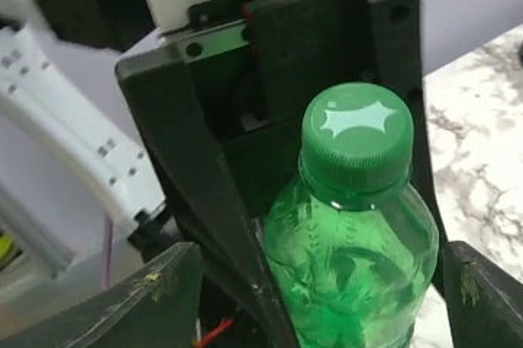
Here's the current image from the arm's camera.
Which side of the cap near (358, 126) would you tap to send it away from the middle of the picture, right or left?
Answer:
left
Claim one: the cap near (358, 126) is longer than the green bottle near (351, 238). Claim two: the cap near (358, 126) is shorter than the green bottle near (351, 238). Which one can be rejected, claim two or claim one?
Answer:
claim one
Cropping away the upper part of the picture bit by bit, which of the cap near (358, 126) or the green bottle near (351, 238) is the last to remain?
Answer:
the green bottle
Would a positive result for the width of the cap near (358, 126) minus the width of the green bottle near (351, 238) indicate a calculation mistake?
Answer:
yes
